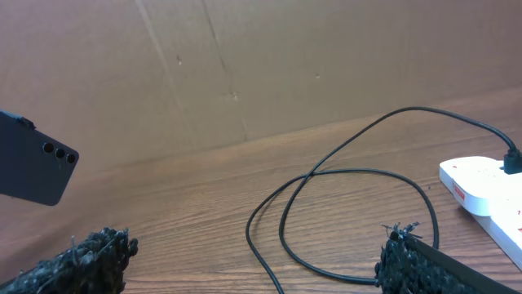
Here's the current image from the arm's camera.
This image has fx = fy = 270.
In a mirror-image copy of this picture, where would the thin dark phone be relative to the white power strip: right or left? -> right
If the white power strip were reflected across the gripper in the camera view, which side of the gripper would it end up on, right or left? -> left
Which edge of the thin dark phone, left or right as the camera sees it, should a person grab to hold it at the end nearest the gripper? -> right
